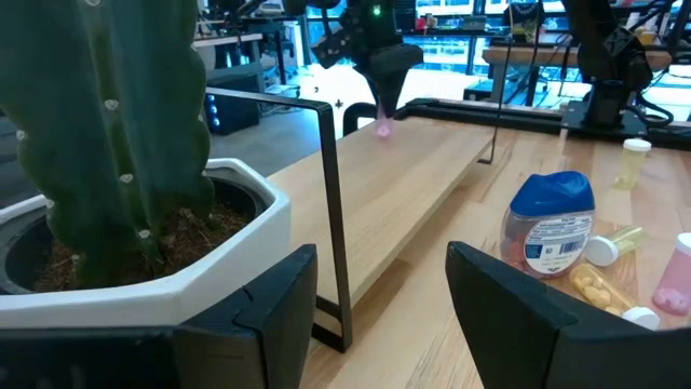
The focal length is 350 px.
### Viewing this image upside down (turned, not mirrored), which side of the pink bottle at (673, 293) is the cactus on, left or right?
Right.

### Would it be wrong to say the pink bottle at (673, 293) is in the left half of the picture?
Yes.

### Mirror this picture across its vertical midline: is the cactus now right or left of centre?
Right.

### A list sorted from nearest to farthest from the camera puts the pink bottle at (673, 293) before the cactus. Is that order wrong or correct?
Wrong.

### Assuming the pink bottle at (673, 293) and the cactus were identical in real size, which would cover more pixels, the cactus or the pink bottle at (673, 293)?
The cactus.

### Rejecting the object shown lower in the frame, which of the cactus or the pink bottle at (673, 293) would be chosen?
The cactus.

